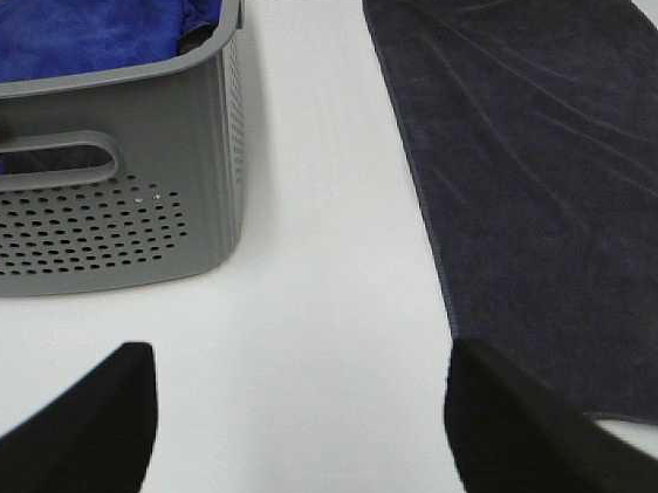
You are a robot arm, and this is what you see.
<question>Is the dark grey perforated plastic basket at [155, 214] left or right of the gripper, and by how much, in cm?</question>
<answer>9 cm left or so.</answer>
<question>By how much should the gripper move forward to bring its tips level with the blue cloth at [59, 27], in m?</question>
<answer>0.38 m more.</answer>
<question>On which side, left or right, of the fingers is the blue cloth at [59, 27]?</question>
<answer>Going by the photo, left.</answer>
